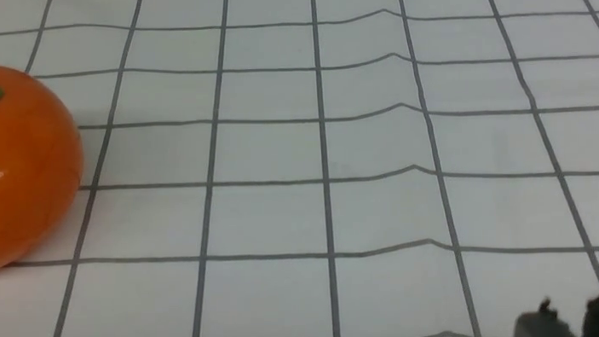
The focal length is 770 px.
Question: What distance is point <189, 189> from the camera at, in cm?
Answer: 30.8 cm

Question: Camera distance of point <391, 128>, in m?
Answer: 0.331 m

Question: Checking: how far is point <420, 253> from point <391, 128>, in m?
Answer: 0.071 m

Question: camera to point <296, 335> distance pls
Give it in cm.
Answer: 25.4 cm

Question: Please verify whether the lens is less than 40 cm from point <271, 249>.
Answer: yes

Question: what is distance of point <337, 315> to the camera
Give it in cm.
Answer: 26.0 cm

